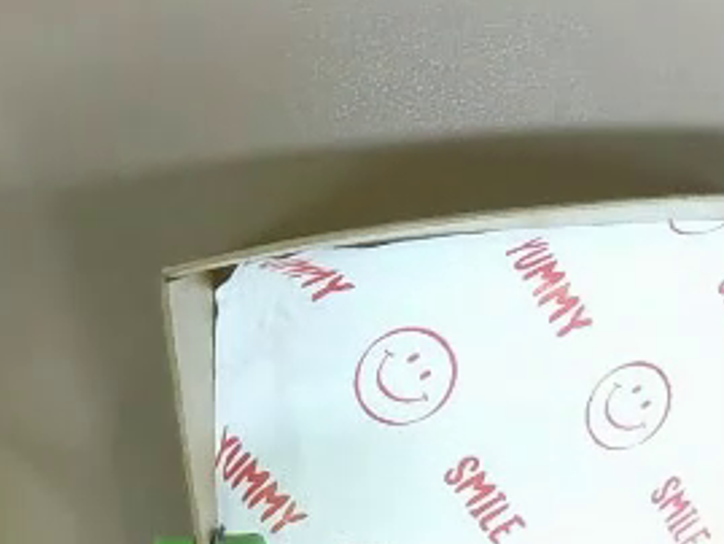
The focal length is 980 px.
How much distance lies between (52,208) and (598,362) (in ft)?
0.327

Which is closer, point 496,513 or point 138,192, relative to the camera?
point 138,192

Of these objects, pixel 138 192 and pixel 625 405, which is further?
pixel 625 405

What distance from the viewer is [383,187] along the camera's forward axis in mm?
161

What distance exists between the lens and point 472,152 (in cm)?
16.3

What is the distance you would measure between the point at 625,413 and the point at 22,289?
0.112 meters

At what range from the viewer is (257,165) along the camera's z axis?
15.4 cm

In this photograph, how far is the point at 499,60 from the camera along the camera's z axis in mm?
159

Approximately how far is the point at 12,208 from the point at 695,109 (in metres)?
0.121

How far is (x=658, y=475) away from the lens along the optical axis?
0.611 feet

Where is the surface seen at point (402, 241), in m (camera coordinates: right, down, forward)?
(0.006, -0.005, 0.148)

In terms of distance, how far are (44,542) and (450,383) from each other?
0.256 ft

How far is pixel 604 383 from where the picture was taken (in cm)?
17.7

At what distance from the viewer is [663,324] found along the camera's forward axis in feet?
0.577

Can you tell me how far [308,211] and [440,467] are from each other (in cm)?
5.3

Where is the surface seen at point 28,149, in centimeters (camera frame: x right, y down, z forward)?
(-5.1, -1.9, 14.5)

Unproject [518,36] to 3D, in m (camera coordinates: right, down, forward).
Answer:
(0.027, -0.039, 0.159)

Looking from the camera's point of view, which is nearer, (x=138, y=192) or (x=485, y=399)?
(x=138, y=192)

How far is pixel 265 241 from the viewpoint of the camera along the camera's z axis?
158mm

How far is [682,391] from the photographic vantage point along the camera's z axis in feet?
0.595

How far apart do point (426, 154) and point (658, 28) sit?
1.91 inches
